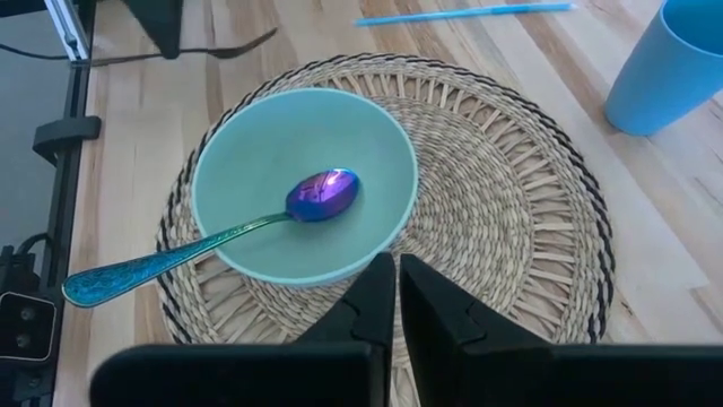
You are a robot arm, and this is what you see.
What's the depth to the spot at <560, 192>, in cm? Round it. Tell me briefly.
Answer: Looking through the camera, the spot at <560, 192> is about 31 centimetres away.
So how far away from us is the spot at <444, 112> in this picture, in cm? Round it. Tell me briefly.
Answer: Measured from the camera, the spot at <444, 112> is 37 centimetres away.
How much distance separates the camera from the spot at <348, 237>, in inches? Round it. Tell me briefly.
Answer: Along the camera's viewing axis, the spot at <348, 237> is 11 inches out.
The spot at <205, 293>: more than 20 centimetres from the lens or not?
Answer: Yes.
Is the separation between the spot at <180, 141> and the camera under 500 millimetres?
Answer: Yes.
